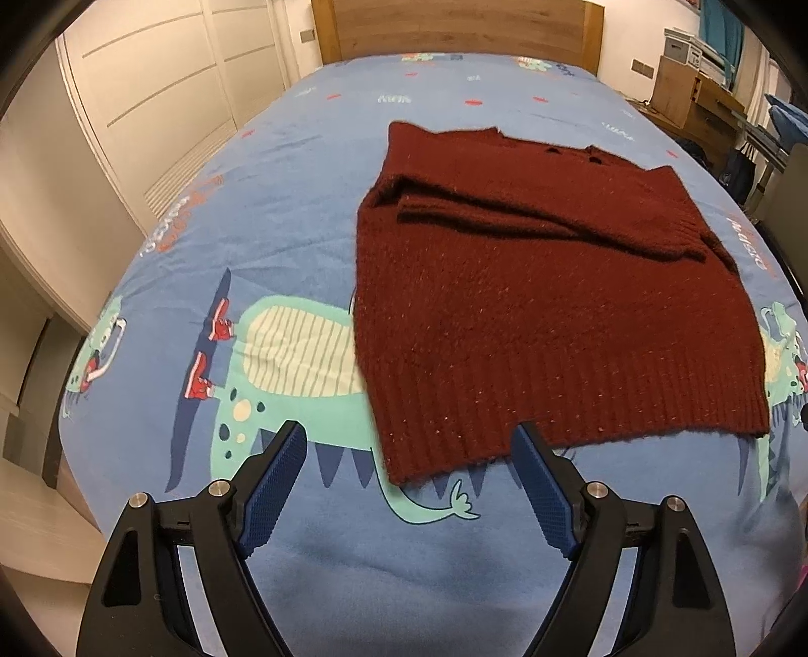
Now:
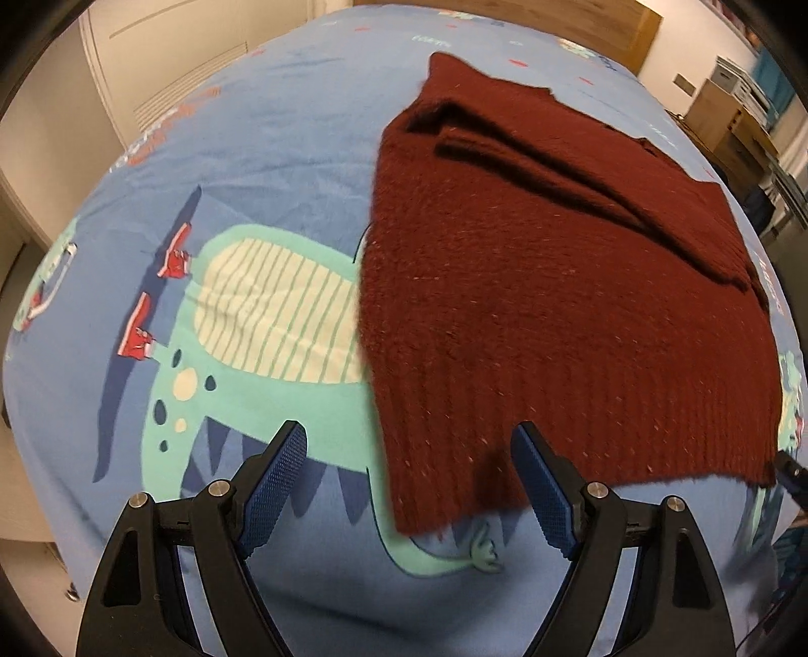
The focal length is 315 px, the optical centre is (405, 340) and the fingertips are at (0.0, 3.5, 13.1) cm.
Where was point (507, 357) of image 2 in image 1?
[458, 360]
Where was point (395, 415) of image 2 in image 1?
[381, 409]
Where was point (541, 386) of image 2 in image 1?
[487, 376]
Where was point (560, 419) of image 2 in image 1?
[503, 397]
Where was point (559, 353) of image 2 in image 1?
[499, 351]
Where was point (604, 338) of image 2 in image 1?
[539, 334]
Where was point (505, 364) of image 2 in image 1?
[457, 365]
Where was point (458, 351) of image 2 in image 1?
[421, 361]
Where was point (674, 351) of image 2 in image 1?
[614, 331]
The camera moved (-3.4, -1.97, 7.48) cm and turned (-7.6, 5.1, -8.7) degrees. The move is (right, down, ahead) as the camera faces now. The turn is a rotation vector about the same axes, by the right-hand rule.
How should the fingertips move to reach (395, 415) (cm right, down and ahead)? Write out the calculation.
In image 1: (381, 409)
Lens distortion: small
With the camera's turn undone = (381, 409) rotated by (7.6, -5.1, 8.7) degrees = (346, 360)
Disparity in y = 360 - 415 = -55 px
Pixels from centre = 360 - 340 = 20 px
Depth = (focal length · move down - pixels from centre · move ahead) / disparity = (315 · (-1.97) - 20 · 7.48) / (-55) = (-620.55 - 149.6) / (-55) = -770.15 / (-55) = 14.0 cm
Right of the camera = (x - centre x) · depth / focal length = (395 - 405) · 14.0 / 315 = -0.4 cm
Down from the camera = (y - centre y) · depth / focal length = (415 - 340) · 14.0 / 315 = 3.3 cm
From the fingertips = (right, down, depth) - fingertips = (-0.4, 3.3, 14.0) - (0.0, 3.5, 13.1) = (-0.4, -0.2, 0.9) cm
Is that point where the fingertips would close? maybe
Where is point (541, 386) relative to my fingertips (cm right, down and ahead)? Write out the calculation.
In image 1: (487, 376)
Lens distortion: too large to triangulate
Depth ≈ 14.4 cm
Right of the camera ≈ 6.7 cm
Down from the camera ≈ 2.3 cm
From the fingertips = (right, down, depth) - fingertips = (6.7, 2.3, 14.4) - (0.0, 3.5, 13.1) = (6.7, -1.2, 1.3) cm
Is that point where the fingertips would close? no
